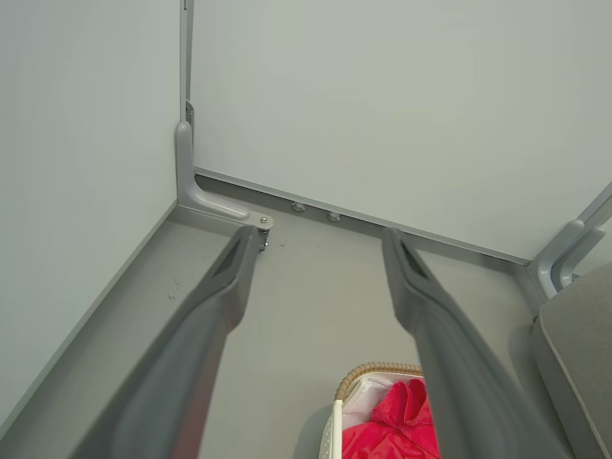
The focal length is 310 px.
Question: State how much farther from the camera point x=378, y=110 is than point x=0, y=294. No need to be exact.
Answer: 320 mm

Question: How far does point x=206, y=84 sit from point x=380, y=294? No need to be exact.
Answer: 545 mm

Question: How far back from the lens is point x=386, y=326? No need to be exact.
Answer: 613 mm

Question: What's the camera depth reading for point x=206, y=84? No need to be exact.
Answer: 579 mm

